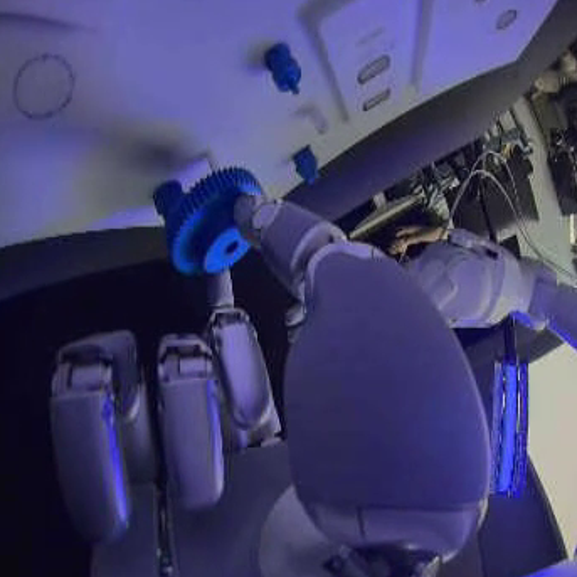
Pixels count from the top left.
Input: In this picture, how far from the camera is the surface at (401, 206), in cm?
Output: The depth is 140.4 cm.
Input: Which is nearest the camera out of the surface at (288, 175) and the surface at (209, 152)?
Output: The surface at (209, 152) is closest.
Input: what is distance between the surface at (195, 162) and the surface at (288, 175)
Use cm.
Output: 12.0 cm
Input: How long would a straight line from the surface at (401, 206) to the surface at (209, 152) be, in cm?
Output: The distance is about 154.4 cm.
Input: I'd like the distance from the camera to the surface at (195, 162). Use cm.
Output: It's about 14.3 cm away.
